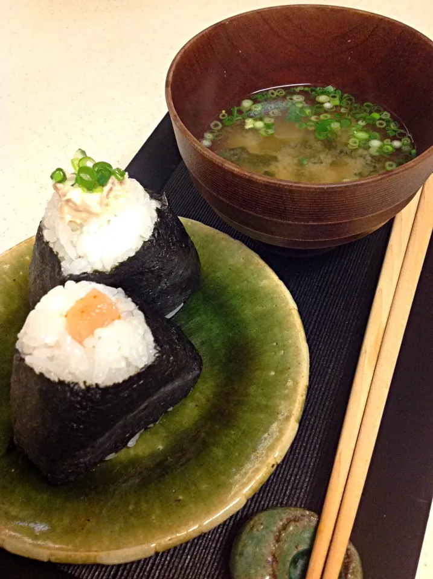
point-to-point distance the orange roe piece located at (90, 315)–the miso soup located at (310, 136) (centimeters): 15.5
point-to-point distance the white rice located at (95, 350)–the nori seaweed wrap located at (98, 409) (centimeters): 2.3
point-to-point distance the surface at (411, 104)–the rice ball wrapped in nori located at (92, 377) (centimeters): 20.0
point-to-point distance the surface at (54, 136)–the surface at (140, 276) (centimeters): 21.7
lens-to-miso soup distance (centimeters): 33.2
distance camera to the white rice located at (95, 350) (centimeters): 24.0
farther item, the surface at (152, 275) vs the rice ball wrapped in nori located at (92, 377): surface at (152, 275)
